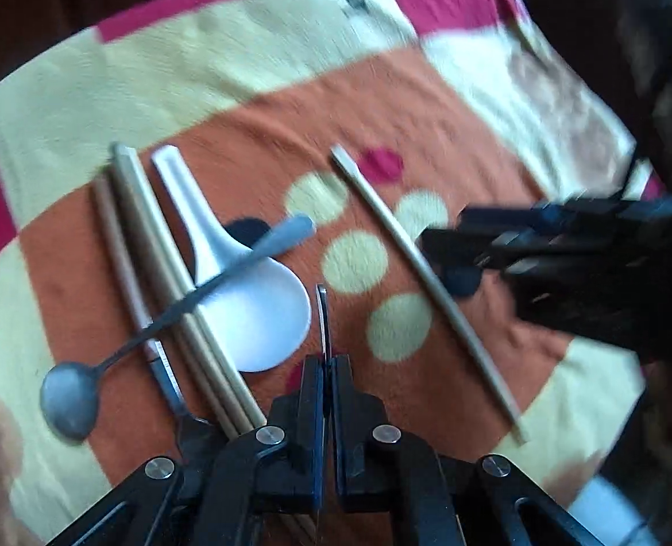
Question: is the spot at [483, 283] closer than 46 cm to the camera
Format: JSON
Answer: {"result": true}

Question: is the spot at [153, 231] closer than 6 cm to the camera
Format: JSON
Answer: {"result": false}

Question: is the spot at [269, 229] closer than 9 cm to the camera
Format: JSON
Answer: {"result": false}

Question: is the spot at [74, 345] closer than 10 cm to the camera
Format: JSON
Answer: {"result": false}

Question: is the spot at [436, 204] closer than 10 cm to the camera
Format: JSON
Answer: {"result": false}

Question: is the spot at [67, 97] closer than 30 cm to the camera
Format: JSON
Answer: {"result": true}

